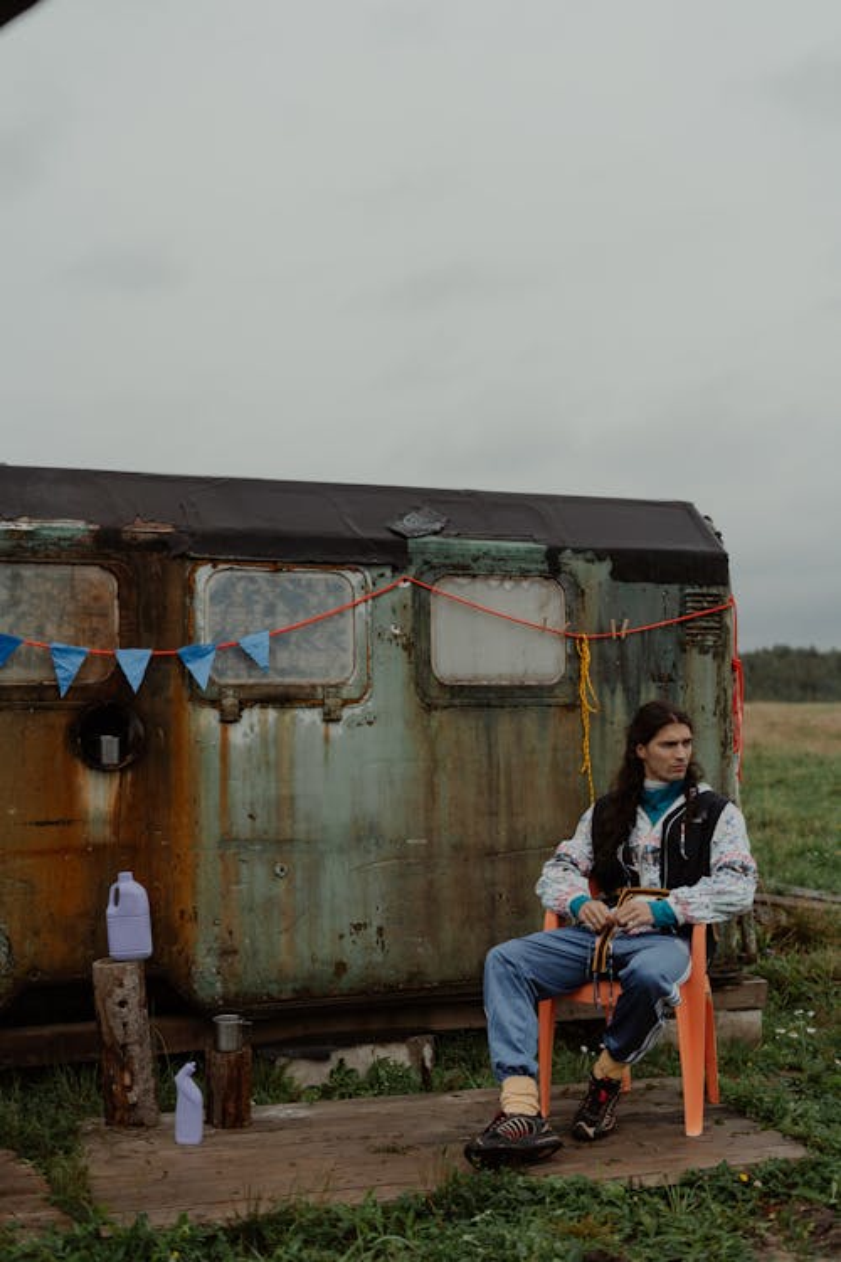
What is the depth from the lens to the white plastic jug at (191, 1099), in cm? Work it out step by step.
Edge pixels: (189, 1062), (189, 1146)
Actual span across the line of sight ≈ 28.7 cm
Span in pixels = 1146 - 1062 = 84 px
Focal length ≈ 1470 px
Distance = focal length · actual span / span in pixels = 1470 · 28.7 / 84 = 502.2 cm
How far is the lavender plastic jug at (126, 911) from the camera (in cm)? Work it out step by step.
Edge pixels: (125, 871), (131, 961)
Actual span across the line of sight ≈ 34.2 cm
Span in pixels = √((131 - 125)² + (961 - 871)²) = 90 px
Distance = focal length · actual span / span in pixels = 1470 · 34.2 / 90 = 558.6 cm
